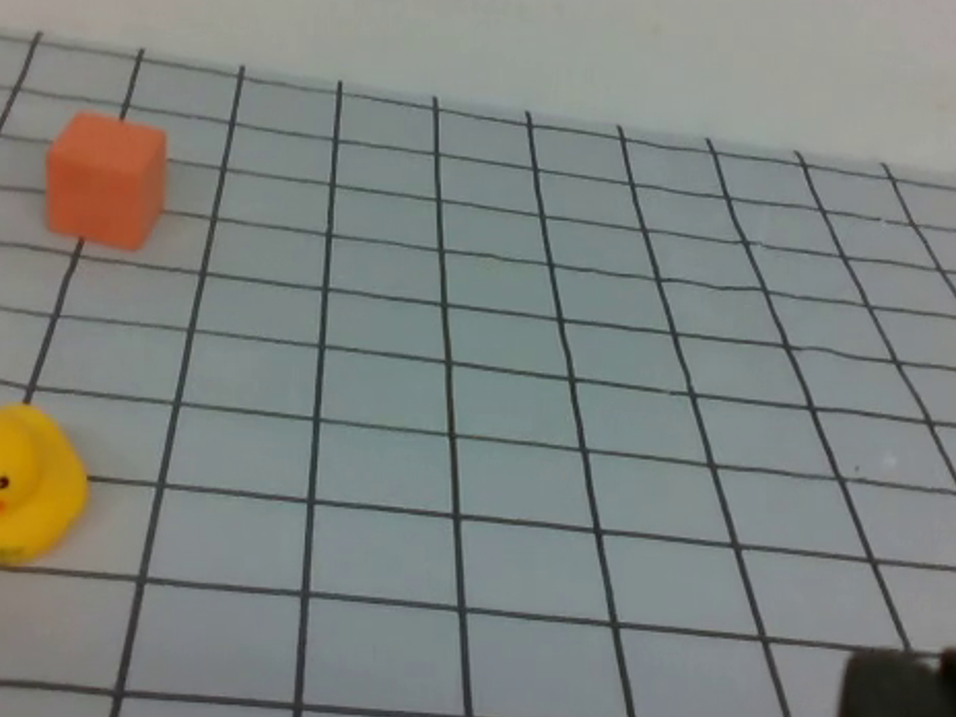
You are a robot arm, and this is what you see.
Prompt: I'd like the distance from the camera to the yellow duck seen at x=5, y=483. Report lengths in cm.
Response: around 35.1 cm

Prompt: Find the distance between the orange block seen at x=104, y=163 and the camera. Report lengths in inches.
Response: around 18.9 in

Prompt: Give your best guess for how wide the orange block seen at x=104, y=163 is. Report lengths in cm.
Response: around 4.7 cm

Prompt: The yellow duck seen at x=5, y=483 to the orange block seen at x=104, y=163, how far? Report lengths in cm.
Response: around 17.2 cm

